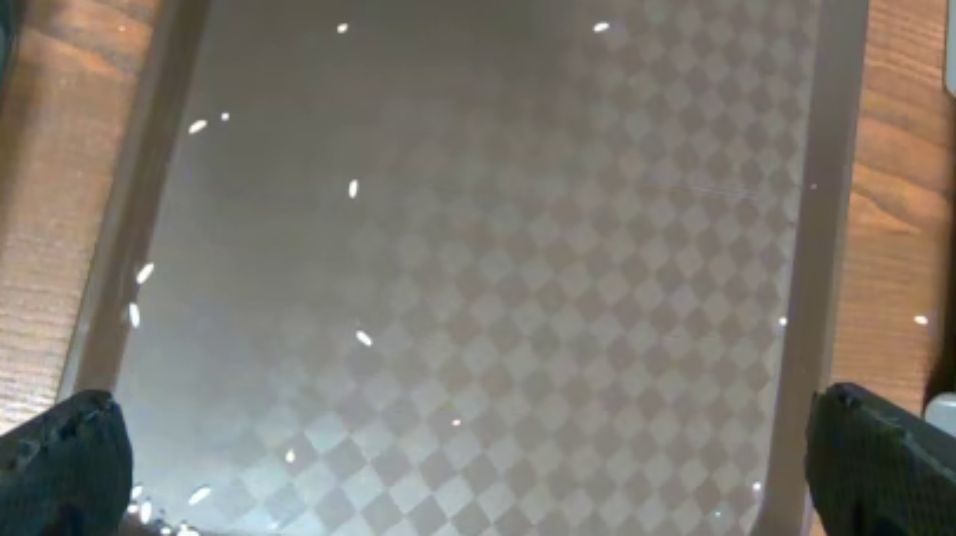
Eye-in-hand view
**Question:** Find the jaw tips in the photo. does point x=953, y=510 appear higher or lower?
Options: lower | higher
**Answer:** lower

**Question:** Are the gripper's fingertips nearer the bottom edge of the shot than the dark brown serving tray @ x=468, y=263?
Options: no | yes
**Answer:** yes

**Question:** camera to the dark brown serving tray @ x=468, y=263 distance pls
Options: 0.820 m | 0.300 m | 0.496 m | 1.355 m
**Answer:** 0.300 m

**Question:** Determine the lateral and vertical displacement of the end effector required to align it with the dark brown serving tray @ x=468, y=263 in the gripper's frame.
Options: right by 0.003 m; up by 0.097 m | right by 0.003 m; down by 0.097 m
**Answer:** right by 0.003 m; down by 0.097 m

